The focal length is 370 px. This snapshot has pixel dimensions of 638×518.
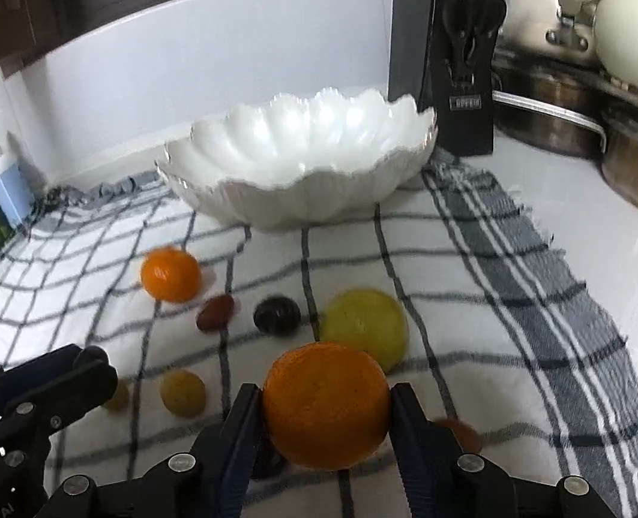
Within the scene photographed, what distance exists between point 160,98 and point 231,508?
1.791 feet

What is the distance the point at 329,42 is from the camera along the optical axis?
0.48 meters

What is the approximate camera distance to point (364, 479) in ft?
0.49

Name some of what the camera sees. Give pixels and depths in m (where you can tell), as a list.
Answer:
- white scalloped bowl (302, 168)
- knife block (464, 78): 0.362 m
- dark fruit (276, 315): 0.218 m
- reddish fruit (216, 313): 0.238 m
- green-yellow fruit (368, 327): 0.178 m

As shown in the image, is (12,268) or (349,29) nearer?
(12,268)

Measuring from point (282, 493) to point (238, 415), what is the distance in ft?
0.27

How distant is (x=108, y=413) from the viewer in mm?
192

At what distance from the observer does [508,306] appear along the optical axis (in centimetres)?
22.0

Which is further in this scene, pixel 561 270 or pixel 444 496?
pixel 561 270

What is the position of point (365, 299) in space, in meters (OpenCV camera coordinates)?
(0.024, 0.021, 0.187)

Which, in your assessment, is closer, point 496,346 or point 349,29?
point 496,346

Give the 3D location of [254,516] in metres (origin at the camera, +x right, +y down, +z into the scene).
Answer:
(-0.031, 0.118, 0.139)

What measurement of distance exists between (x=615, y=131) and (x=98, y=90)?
2.222ft

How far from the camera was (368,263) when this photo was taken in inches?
10.77

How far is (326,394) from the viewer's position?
0.342 feet

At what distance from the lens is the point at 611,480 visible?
114mm

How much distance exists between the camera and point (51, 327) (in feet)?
0.88

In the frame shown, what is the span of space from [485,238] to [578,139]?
27.1 cm
